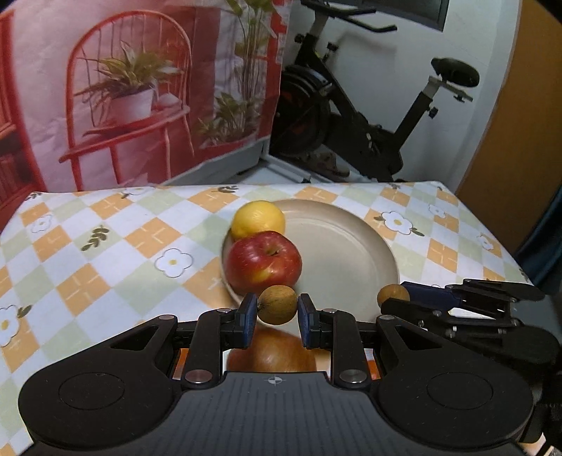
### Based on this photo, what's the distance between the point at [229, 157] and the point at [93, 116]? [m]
0.658 metres

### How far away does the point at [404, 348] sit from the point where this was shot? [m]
0.070 metres

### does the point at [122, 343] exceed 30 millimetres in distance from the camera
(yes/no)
yes

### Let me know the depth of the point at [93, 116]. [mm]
518 millimetres

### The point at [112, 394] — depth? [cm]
4.7 centimetres

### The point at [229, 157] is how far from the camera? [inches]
43.8 inches

